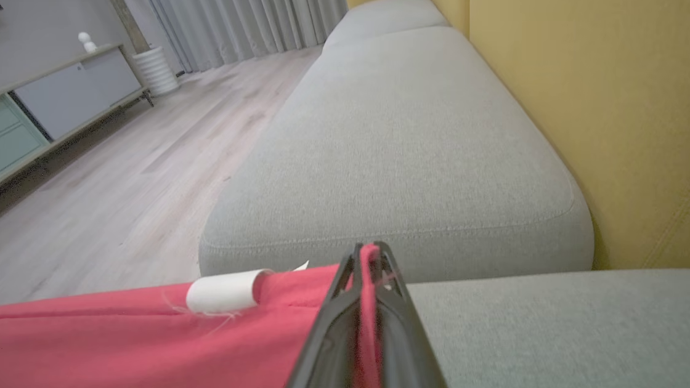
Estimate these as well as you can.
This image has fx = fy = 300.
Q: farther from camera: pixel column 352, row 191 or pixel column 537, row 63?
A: pixel column 537, row 63
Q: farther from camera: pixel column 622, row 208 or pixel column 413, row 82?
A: pixel column 413, row 82
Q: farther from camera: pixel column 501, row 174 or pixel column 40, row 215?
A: pixel column 40, row 215
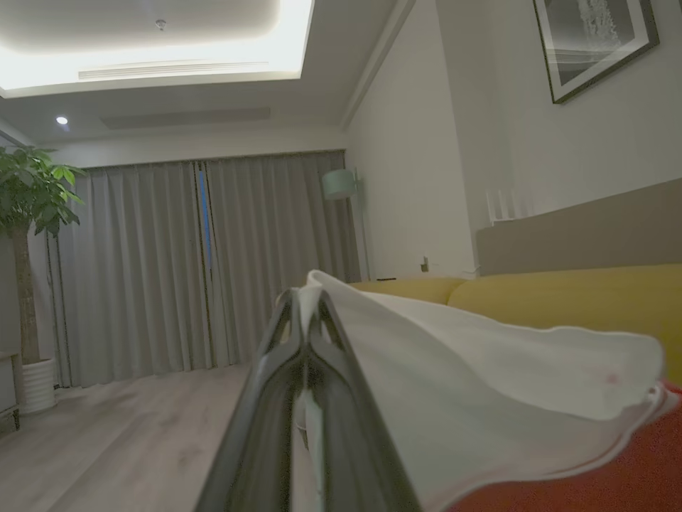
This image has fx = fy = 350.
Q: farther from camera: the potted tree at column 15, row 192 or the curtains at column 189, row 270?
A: the curtains
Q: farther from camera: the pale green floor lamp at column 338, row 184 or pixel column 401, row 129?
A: the pale green floor lamp at column 338, row 184
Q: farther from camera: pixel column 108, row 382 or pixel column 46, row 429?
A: pixel column 108, row 382
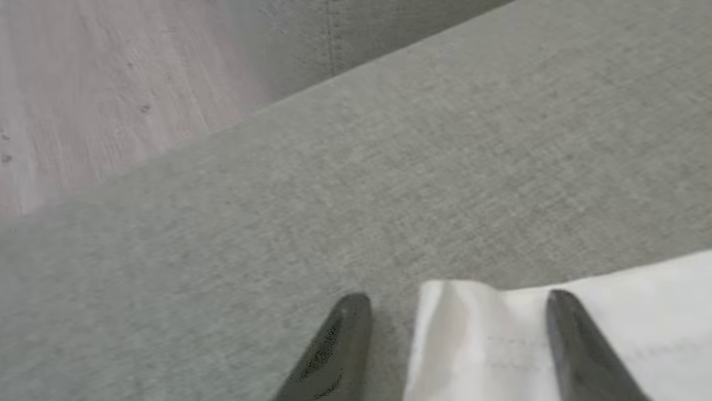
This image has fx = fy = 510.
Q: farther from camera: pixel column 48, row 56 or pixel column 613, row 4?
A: pixel column 48, row 56
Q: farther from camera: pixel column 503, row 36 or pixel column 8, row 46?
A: pixel column 8, row 46
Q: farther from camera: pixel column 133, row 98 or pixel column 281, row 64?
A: pixel column 133, row 98
